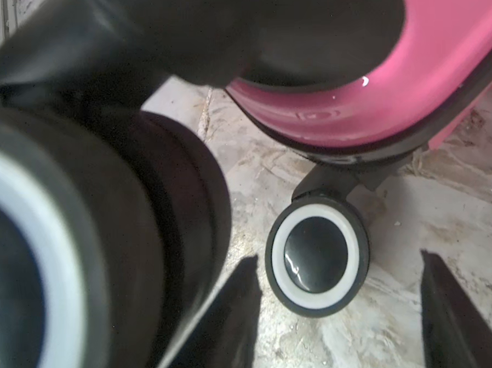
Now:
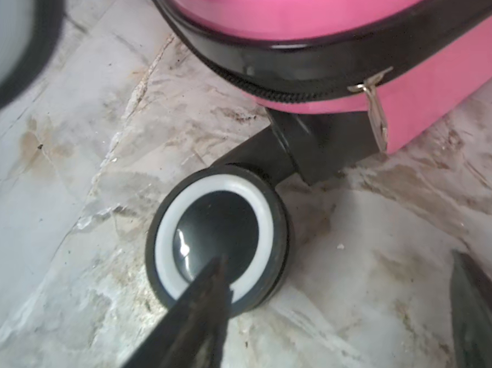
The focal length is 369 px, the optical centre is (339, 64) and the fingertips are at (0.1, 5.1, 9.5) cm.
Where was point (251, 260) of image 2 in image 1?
[346, 266]
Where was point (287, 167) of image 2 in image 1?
[352, 181]
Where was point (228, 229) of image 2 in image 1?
[323, 247]
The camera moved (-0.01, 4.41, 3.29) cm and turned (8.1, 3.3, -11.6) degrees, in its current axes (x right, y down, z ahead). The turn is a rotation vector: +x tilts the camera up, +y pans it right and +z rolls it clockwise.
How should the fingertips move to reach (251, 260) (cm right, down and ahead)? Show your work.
Match in image 1: (346, 266)
Lens distortion: small, but non-square pixels can throw off triangulation
Estimated depth: about 13.7 cm
Right of the camera: about -3.3 cm
Down from the camera: about 6.8 cm
Offset = (right, down, depth) - fingertips = (-3.3, 6.8, 13.7) - (0.1, 5.1, 9.5) = (-3.4, 1.7, 4.2) cm
Would closing now pinch that exact spot? no
